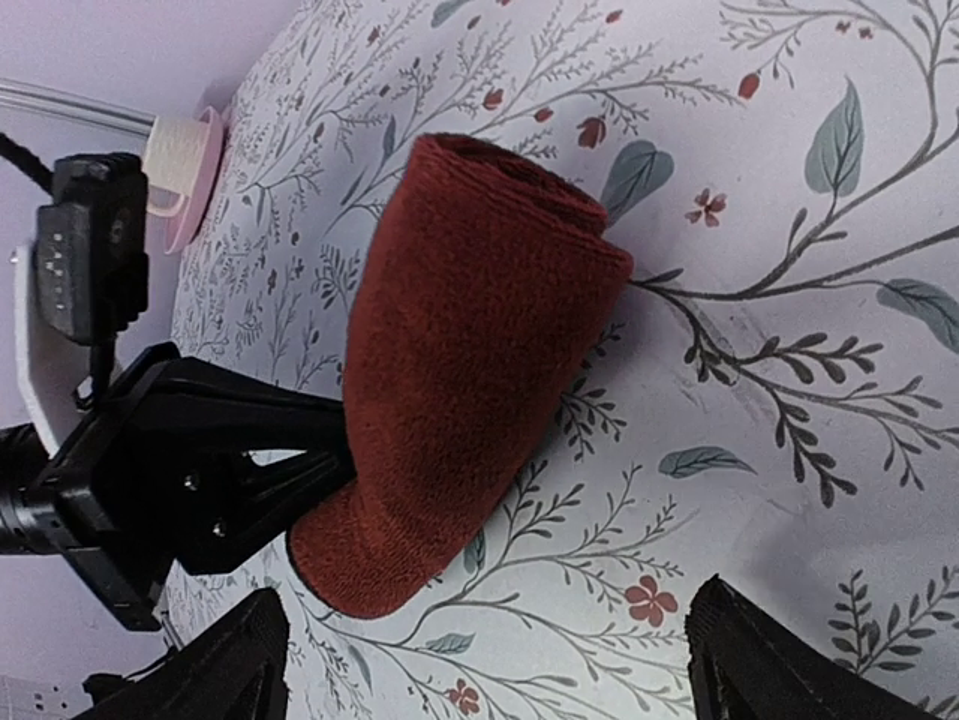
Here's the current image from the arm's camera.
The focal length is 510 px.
object width the maroon towel located at (x=495, y=281):
54 millimetres.
depth to the maroon towel located at (x=495, y=281):
103 millimetres.
